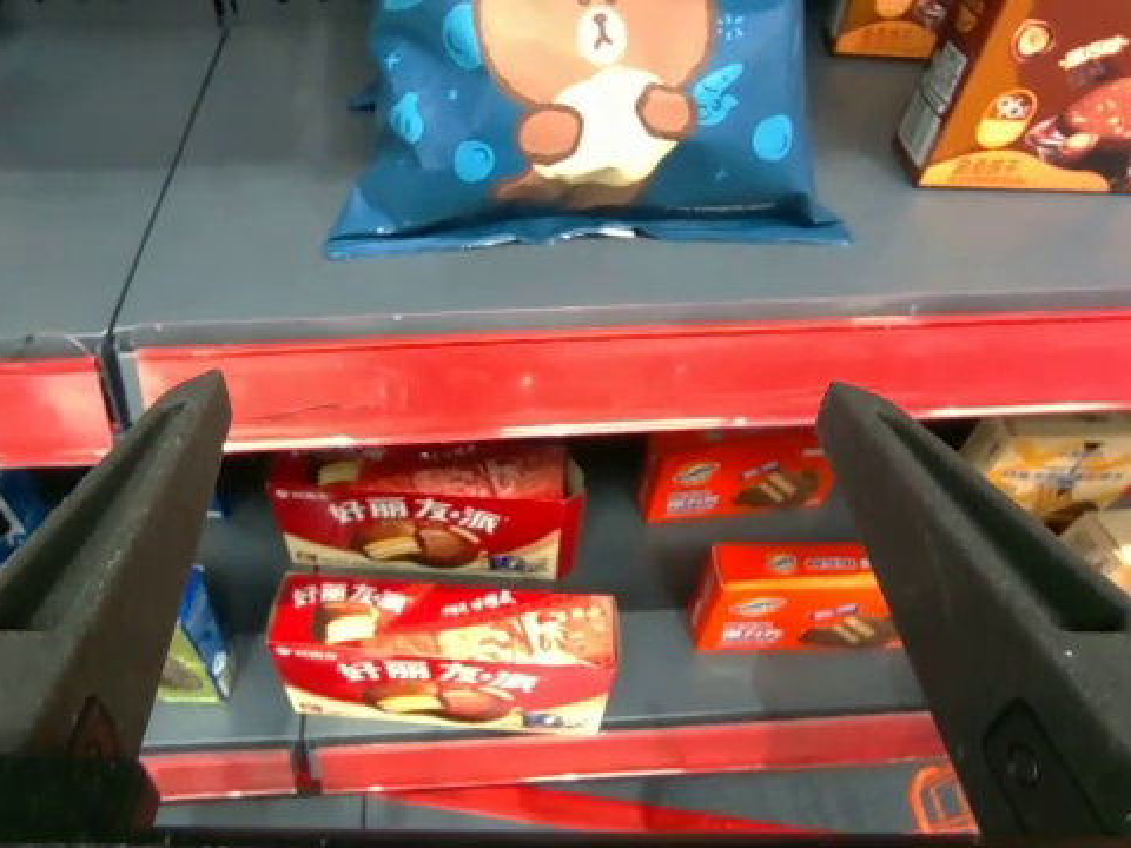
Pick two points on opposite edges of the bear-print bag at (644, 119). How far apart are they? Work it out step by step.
Physical span ≈ 14.8 cm
Edge pixels: (378, 128), (805, 114)
Apparent span = √((805 − 378)² + (128 − 114)²) = 427 px
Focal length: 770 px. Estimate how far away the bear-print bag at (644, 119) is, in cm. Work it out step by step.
Distance from the camera = focal length × physical span / apparent span = 770 × 14.8 / 427 = 26.7 cm
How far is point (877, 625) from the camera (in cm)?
57.0
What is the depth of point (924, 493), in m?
0.093
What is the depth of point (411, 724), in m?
0.561
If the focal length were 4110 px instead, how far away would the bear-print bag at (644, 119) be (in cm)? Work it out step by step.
Distance from the camera = focal length × physical span / apparent span = 4110 × 14.8 / 427 = 142.5 cm
